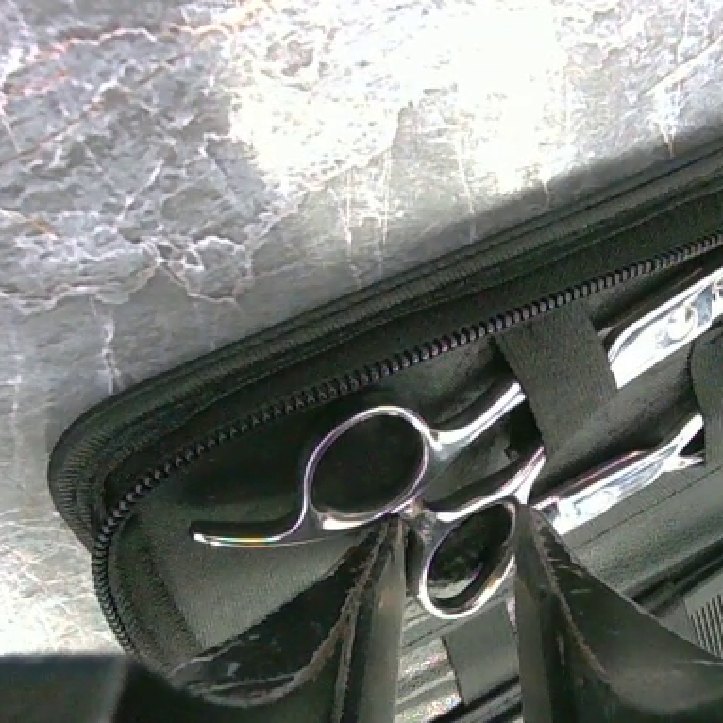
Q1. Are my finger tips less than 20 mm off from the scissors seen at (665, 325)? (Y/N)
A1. N

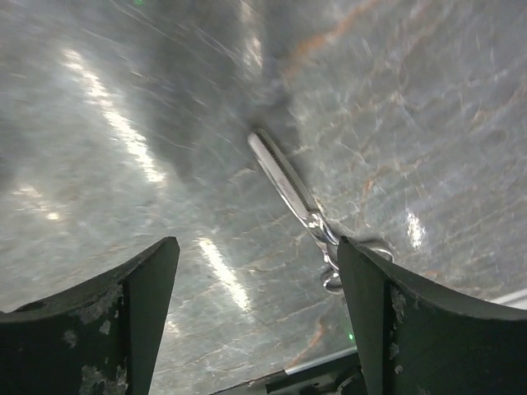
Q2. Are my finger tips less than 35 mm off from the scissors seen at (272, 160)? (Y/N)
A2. N

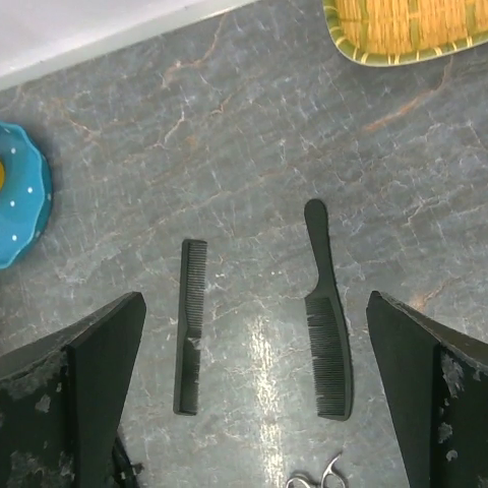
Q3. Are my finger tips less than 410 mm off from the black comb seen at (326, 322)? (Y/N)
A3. Y

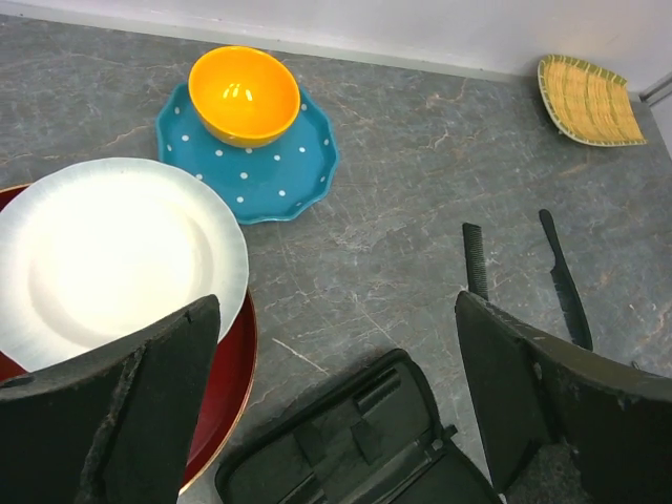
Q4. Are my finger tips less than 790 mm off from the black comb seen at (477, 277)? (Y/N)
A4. Y

